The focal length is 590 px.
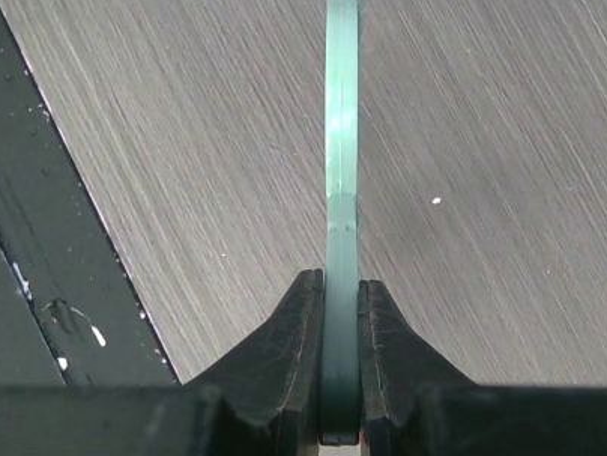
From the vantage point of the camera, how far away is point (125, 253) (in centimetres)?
37.0

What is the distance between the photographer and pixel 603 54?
35.1cm

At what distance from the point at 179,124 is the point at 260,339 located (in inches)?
11.38

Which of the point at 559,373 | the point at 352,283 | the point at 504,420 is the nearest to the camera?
the point at 504,420

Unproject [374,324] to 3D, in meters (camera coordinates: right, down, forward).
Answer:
(0.013, 0.018, 0.107)

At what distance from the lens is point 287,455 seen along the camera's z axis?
0.068m

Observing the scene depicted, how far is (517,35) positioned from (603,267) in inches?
6.06

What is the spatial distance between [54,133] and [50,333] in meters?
0.123

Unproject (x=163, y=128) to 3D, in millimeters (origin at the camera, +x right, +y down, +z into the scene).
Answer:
(-86, -61, 370)

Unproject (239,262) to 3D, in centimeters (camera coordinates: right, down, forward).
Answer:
(-3.8, 2.1, 36.6)

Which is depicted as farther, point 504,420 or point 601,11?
point 601,11

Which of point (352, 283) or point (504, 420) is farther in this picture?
point (352, 283)

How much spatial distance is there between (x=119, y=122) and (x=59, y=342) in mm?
139

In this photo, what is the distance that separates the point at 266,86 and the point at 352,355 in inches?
10.60

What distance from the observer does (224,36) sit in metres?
0.368

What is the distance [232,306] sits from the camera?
0.366 m

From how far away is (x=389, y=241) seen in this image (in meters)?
0.359

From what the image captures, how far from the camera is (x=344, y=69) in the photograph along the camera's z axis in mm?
175

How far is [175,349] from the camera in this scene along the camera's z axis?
1.207 feet

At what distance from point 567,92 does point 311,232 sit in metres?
0.182

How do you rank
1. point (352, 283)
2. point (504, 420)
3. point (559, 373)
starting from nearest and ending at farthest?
point (504, 420)
point (352, 283)
point (559, 373)

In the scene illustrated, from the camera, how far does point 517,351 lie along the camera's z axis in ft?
1.160

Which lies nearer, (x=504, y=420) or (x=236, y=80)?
(x=504, y=420)
